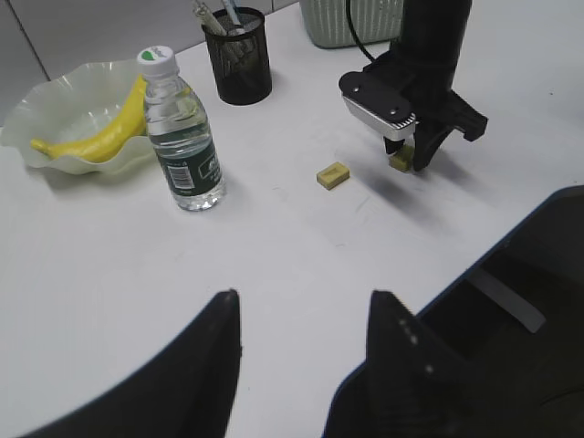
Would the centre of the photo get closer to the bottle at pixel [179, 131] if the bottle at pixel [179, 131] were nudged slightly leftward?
no
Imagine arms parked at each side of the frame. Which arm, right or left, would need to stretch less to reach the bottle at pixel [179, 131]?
left
